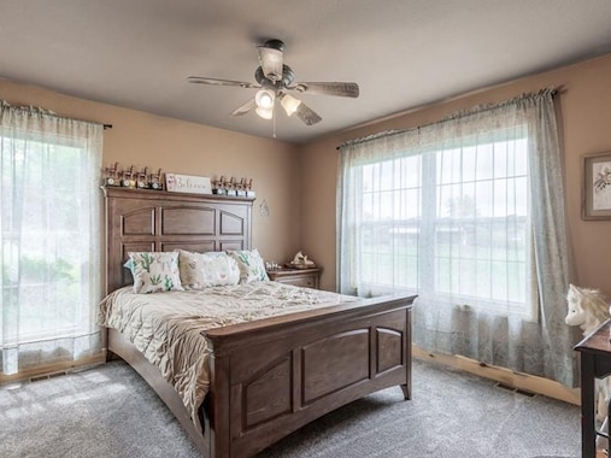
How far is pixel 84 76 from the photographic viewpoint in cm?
281

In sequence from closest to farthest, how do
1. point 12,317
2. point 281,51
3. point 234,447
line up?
point 234,447
point 281,51
point 12,317

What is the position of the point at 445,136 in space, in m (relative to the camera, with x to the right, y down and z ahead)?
(1.32, -0.88, 3.55)

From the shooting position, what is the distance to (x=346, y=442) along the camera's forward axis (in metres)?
2.21

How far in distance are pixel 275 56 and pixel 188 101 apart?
1.62 meters

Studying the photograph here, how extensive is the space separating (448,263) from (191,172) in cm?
293

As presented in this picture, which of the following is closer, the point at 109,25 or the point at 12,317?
the point at 109,25

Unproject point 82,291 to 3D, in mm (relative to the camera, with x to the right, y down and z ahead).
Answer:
(-2117, 588, 3209)

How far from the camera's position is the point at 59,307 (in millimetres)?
3097

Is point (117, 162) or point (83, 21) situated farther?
point (117, 162)

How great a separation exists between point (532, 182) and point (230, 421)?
2.83 m

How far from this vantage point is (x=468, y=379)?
3238mm

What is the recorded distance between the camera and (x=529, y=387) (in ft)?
10.00

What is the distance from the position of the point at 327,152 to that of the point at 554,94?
248cm

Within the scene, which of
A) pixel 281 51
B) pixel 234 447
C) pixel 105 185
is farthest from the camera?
pixel 105 185

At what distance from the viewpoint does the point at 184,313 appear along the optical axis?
2337mm

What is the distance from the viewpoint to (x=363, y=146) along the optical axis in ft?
14.0

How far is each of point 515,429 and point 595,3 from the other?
259 centimetres

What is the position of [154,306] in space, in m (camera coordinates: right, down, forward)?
(-1.14, 0.58, 2.59)

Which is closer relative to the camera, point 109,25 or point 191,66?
point 109,25

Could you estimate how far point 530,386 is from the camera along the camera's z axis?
3044 millimetres

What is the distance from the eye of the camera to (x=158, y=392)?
238 centimetres

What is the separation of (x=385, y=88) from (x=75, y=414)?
356cm
